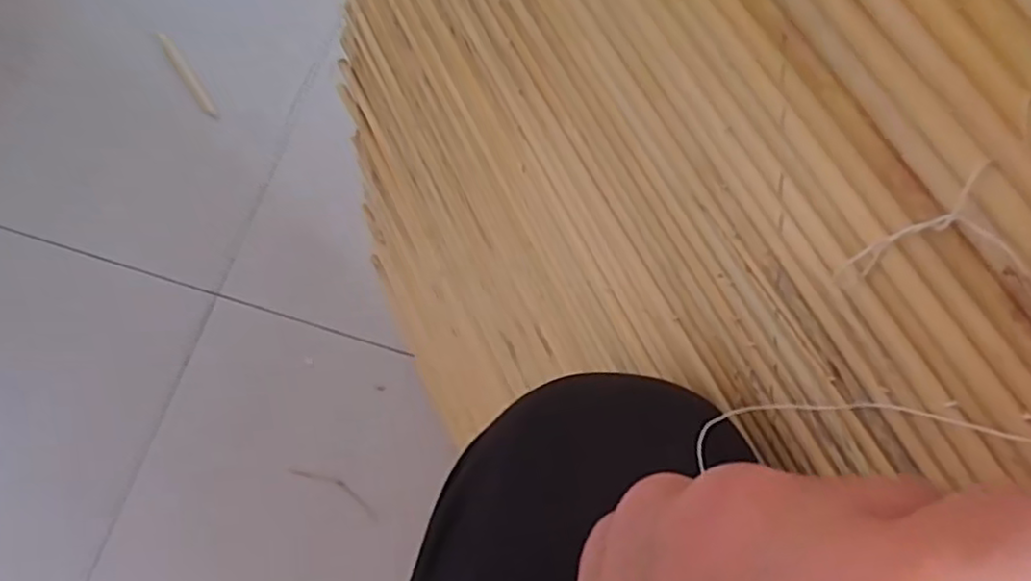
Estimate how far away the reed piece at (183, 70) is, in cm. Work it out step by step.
Endpoints: (159, 32), (216, 119)
True span ≈ 11.8 cm
Span in the image = √((216 − 159)² + (119 − 32)²) = 104 px
Focal length ≈ 690 px
Depth = focal length × true span ÷ span in the image = 690 × 11.8 ÷ 104 = 78.3 cm
